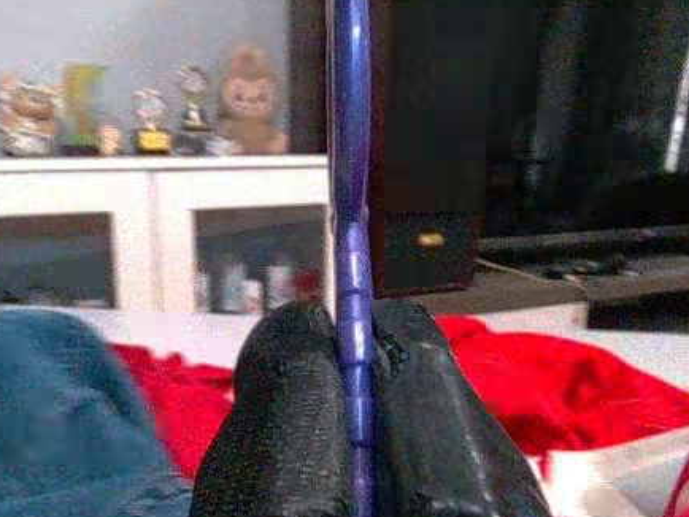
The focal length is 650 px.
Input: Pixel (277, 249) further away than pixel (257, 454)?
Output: Yes
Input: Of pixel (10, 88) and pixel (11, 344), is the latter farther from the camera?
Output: No
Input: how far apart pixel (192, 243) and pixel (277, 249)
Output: 5.7 inches
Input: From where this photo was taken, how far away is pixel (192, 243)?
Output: 39.4 inches
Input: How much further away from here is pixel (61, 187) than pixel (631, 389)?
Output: 20.0 inches
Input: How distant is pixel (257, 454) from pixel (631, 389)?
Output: 14.6 inches
